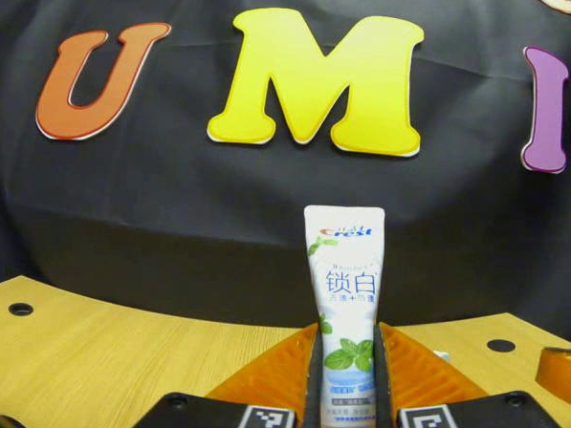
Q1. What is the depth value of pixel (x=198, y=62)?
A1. 0.464 m

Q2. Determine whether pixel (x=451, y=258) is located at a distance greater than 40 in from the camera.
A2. no

